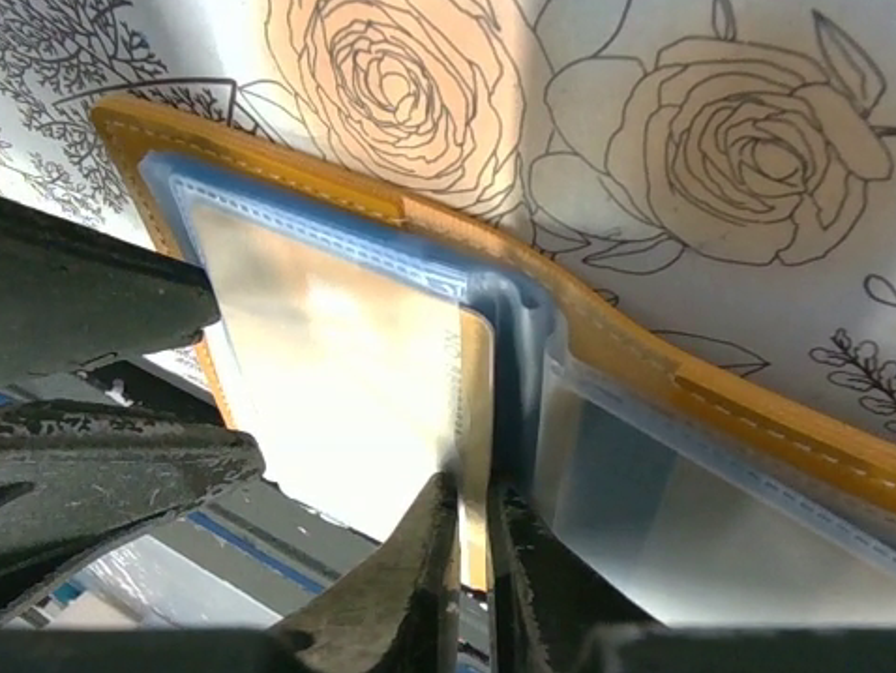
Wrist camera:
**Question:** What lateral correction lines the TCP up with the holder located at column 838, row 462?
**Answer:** right by 43 millimetres

